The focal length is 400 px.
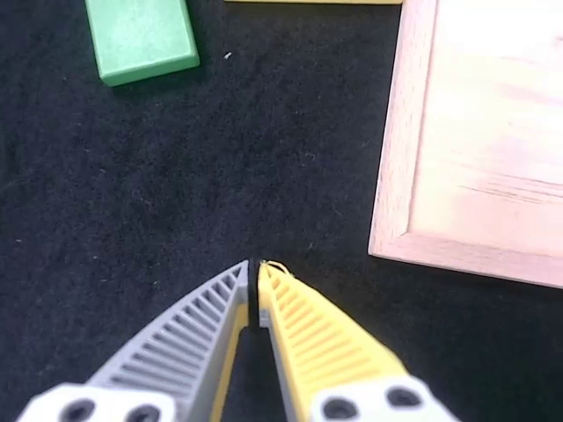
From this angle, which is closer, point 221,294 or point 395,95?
point 221,294

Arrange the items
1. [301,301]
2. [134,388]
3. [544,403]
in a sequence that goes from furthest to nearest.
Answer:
[544,403]
[301,301]
[134,388]

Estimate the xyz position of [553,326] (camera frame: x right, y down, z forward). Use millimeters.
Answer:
(94, 40, 133)

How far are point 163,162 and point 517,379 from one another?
5.55 inches

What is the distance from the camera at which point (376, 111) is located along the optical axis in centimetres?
14.5

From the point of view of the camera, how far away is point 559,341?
133 mm

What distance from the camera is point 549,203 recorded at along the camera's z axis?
13.8 centimetres

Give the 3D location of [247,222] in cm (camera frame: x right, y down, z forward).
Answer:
(-0.9, 0.6, 14.0)

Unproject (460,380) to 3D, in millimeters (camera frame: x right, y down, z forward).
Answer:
(62, 57, 132)

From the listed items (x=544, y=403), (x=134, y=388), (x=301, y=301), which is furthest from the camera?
(x=544, y=403)

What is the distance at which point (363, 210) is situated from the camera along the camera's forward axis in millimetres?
140

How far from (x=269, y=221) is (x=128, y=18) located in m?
0.089

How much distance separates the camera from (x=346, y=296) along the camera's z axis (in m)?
0.136

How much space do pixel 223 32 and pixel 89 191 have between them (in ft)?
0.250

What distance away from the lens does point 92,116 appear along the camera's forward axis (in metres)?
0.147

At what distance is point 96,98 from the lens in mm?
148

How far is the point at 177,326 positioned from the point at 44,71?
11.3 centimetres

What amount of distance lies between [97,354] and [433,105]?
0.145 m

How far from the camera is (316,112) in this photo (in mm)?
145

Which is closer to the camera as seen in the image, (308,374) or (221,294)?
(308,374)

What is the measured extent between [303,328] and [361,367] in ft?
0.060

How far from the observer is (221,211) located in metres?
0.141

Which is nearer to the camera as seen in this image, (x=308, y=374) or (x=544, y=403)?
(x=308, y=374)
